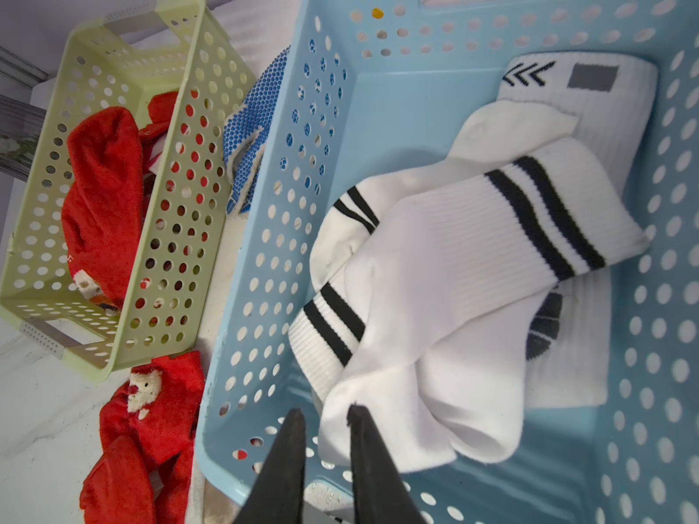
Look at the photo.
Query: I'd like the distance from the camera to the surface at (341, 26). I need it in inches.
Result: Estimated at 8.0 inches.
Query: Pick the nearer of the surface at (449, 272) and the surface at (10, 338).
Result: Looks like the surface at (449, 272).
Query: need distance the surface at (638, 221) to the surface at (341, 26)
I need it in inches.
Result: My estimate is 8.4 inches.
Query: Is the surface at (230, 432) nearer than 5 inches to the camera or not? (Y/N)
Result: N
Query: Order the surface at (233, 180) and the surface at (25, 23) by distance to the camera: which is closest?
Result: The surface at (233, 180) sits closer.
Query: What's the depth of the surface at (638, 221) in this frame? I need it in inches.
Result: Estimated at 6.9 inches.
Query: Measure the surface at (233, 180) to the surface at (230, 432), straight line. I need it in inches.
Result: That's roughly 7.8 inches.
